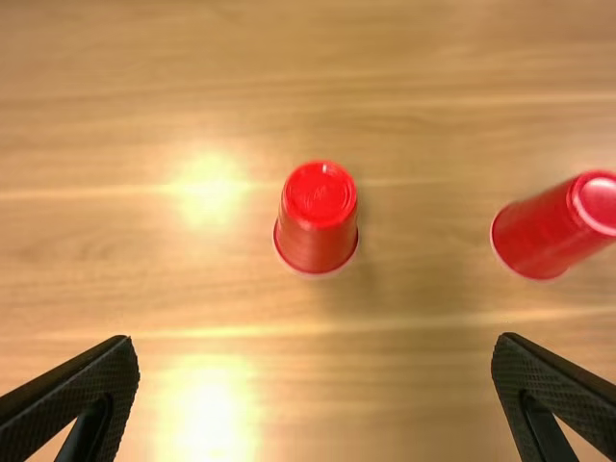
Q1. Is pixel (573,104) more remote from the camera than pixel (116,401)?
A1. Yes

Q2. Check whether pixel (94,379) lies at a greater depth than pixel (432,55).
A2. No

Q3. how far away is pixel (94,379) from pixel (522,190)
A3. Approximately 19.1 inches

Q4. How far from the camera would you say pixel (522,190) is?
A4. Approximately 17.7 inches

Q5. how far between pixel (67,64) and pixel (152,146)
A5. Approximately 6.8 inches

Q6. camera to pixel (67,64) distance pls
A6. Approximately 19.0 inches

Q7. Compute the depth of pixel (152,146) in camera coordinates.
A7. Approximately 17.7 inches

